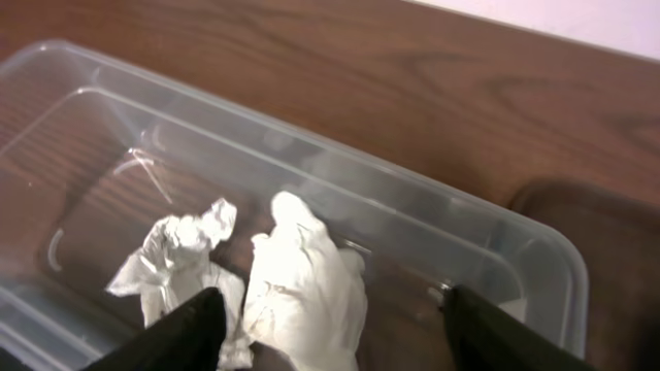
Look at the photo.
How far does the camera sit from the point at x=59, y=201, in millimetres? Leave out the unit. 256
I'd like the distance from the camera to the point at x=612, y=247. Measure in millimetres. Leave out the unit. 236
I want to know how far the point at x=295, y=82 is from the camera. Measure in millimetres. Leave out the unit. 323
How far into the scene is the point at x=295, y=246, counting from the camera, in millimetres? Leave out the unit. 217
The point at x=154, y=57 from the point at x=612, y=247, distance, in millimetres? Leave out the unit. 435
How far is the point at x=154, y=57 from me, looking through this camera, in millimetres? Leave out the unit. 341
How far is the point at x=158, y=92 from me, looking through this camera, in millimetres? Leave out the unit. 194
